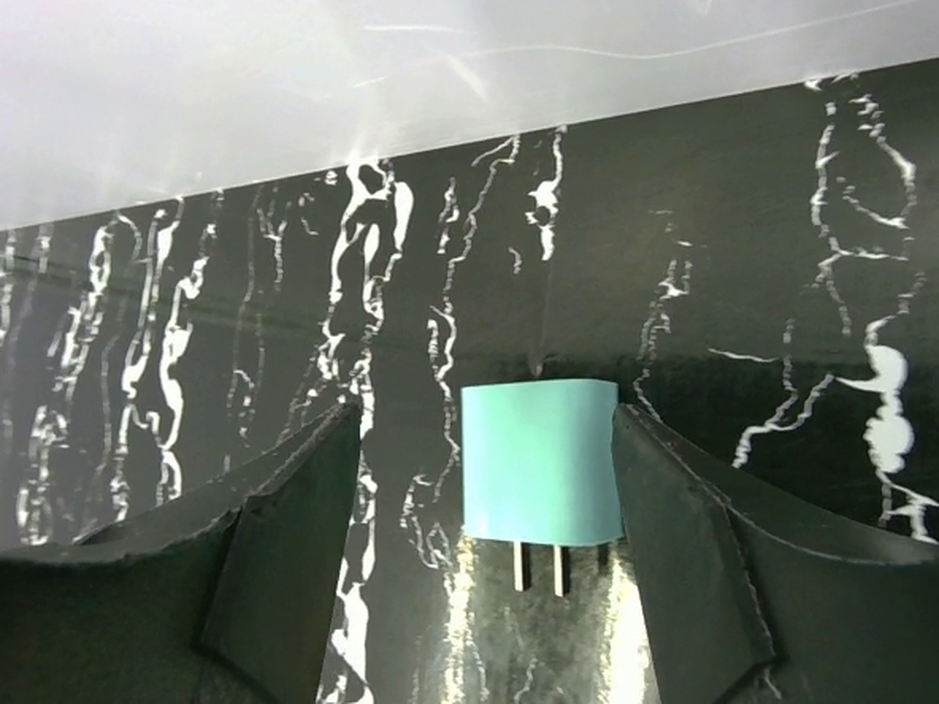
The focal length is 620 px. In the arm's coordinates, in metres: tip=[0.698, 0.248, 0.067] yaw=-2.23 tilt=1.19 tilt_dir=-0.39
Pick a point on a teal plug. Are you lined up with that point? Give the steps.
Teal plug: at (540, 479)
Going straight down, the gripper lands at: (517, 425)
Gap right in the picture ≈ 0.005 m
Gap up in the picture ≈ -0.014 m
Picture right, in the arm's axes = (cos(yaw), sin(yaw)) = (cos(-2.23), sin(-2.23)) = (-0.612, -0.790)
Picture up, in the arm's axes = (-sin(yaw), cos(yaw)) = (0.790, -0.612)
Move = gap right × picture right + gap up × picture up = 0.005 × (-0.612, -0.790) + (-0.014) × (0.790, -0.612) = (-0.014, 0.005) m
Target = tip + move = (0.698, 0.248) + (-0.014, 0.005) = (0.684, 0.253) m
Distance to move = √((-0.014)² + 0.005²) = 0.015 m
Lined up (within 0.02 m)? 0.015 < 0.02, so yes
